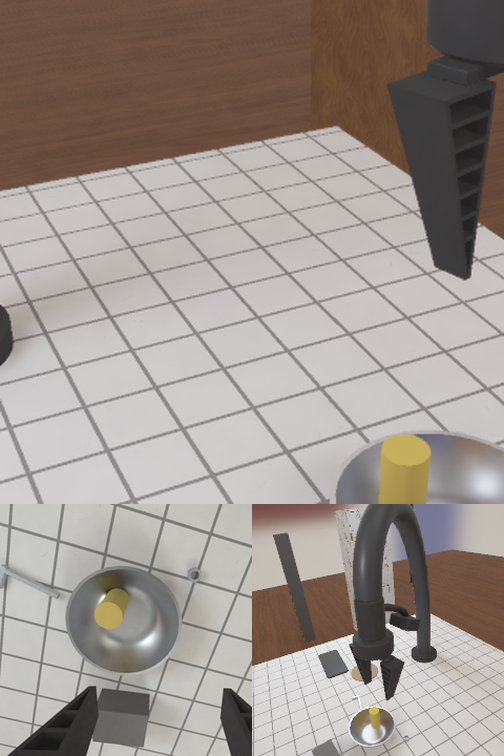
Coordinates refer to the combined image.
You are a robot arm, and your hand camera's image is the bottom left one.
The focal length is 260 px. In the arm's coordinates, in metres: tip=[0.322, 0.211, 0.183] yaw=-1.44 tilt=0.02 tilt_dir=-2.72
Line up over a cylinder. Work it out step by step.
Cylinder: at (112, 609)
Where the gripper would land: (159, 611)
Error right in the image: about -0.039 m
Error up in the image: about 0.017 m
Image right, in the arm's axes = (cos(yaw), sin(yaw)) = (cos(-1.44), sin(-1.44)) = (0.130, -0.991)
Image up, in the arm's axes = (-sin(yaw), cos(yaw)) = (0.991, 0.130)
Move = error right * image right + error up * image up = -0.039 * (0.130, -0.991) + 0.017 * (0.991, 0.130) = (0.012, 0.041) m
Target = tip + move = (0.322, 0.211) + (0.012, 0.041) = (0.334, 0.252) m
Distance to move = sqrt(0.012^2 + 0.041^2) = 0.043 m
Lined up to begin with (within 0.02 m)? 0.043 >= 0.02, so no
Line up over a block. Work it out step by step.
Block: at (121, 718)
Where the gripper would land: (159, 611)
Error right in the image: about -0.039 m
Error up in the image: about -0.109 m
Image right, in the arm's axes = (cos(yaw), sin(yaw)) = (cos(-1.44), sin(-1.44)) = (0.130, -0.991)
Image up, in the arm's axes = (-sin(yaw), cos(yaw)) = (0.991, 0.130)
Move = error right * image right + error up * image up = -0.039 * (0.130, -0.991) + (-0.109) * (0.991, 0.130) = (-0.113, 0.024) m
Target = tip + move = (0.322, 0.211) + (-0.113, 0.024) = (0.209, 0.235) m
Distance to move = sqrt((-0.113)^2 + 0.024^2) = 0.116 m
Lined up to begin with (within 0.02 m)? 0.116 >= 0.02, so no
